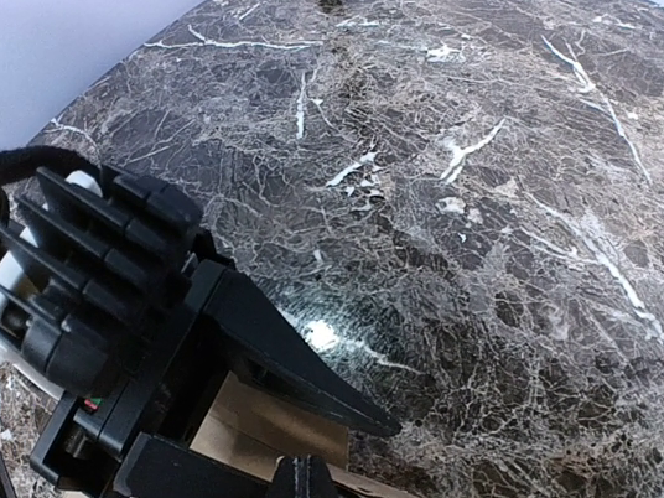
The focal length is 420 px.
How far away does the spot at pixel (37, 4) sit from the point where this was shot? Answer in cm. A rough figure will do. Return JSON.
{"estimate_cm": 39}
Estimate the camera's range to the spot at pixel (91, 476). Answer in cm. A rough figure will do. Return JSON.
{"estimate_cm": 11}
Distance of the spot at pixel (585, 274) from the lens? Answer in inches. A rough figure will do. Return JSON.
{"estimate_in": 8}
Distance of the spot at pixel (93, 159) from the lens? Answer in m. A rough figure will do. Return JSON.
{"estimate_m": 0.37}
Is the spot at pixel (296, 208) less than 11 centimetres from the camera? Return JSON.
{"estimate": false}
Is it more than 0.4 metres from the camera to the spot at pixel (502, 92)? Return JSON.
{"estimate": false}
